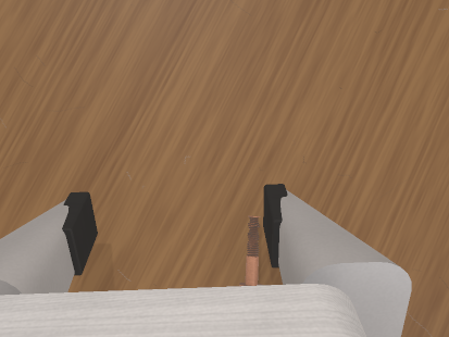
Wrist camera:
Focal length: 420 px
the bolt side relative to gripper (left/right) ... right
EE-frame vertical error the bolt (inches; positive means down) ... 0.8
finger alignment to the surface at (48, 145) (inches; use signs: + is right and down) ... -2.2, -0.5
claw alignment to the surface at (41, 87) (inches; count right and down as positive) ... -2.3, -1.3
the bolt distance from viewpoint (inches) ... 6.3
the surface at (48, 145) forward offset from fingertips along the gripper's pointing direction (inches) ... 1.2
